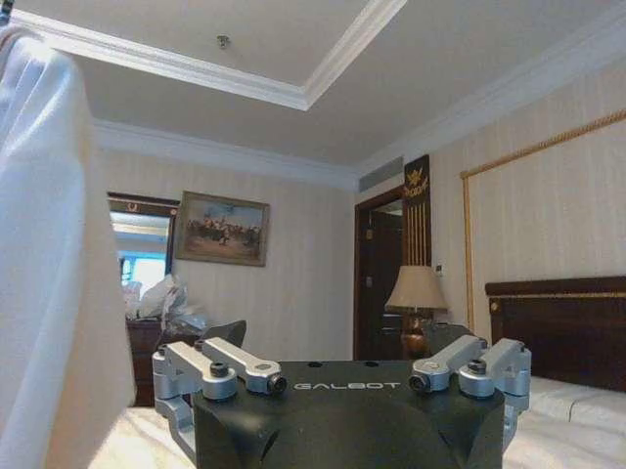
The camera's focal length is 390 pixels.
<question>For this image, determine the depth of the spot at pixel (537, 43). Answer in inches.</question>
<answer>Its depth is about 84.7 inches.</answer>
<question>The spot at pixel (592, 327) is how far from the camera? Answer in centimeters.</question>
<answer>Roughly 185.7 centimeters from the viewpoint.</answer>
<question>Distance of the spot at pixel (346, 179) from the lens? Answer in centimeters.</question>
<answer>Close to 418.8 centimeters.</answer>
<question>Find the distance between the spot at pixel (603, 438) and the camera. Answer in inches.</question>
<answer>The camera is 42.3 inches from the spot at pixel (603, 438).</answer>
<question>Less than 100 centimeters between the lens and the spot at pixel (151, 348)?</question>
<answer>No.</answer>
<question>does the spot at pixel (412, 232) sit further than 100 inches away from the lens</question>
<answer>Yes.</answer>
